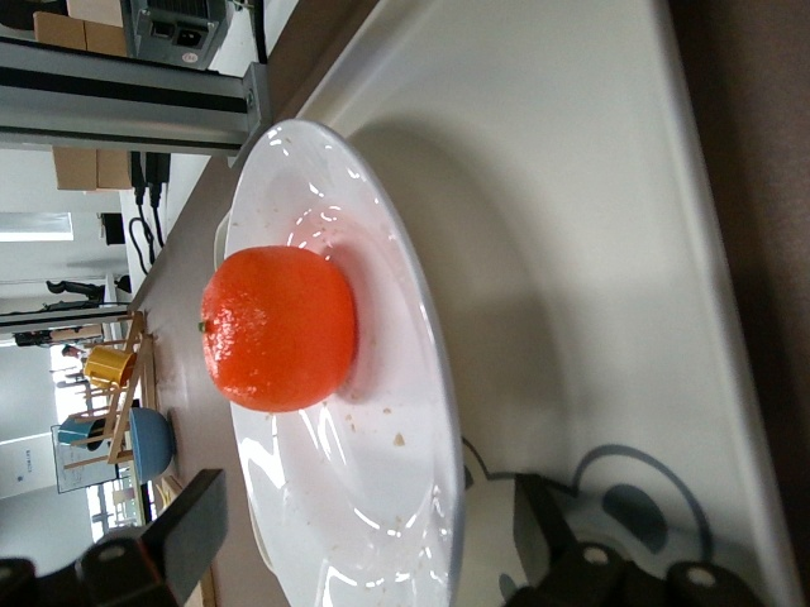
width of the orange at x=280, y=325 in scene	0.062 m
